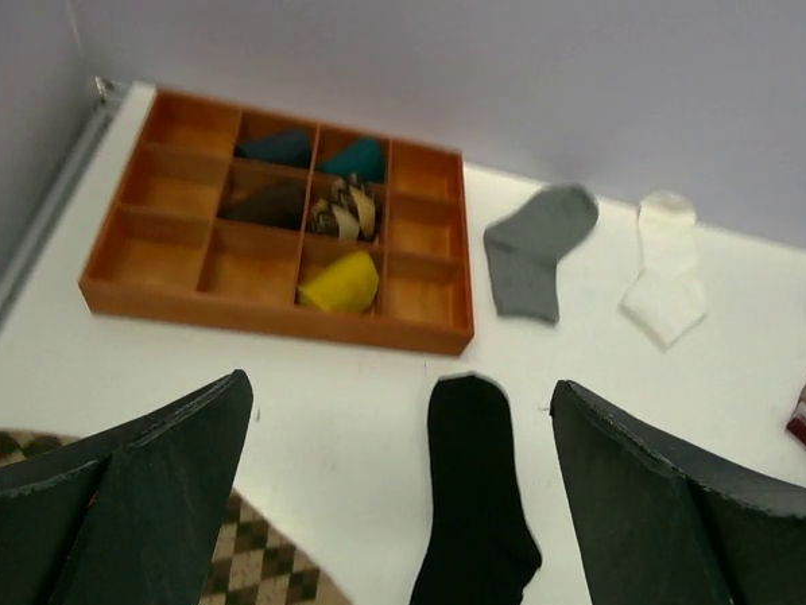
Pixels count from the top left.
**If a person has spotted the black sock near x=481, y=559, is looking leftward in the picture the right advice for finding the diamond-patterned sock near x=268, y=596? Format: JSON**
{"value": "yes"}

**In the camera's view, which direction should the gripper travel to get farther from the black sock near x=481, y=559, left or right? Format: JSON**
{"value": "left"}

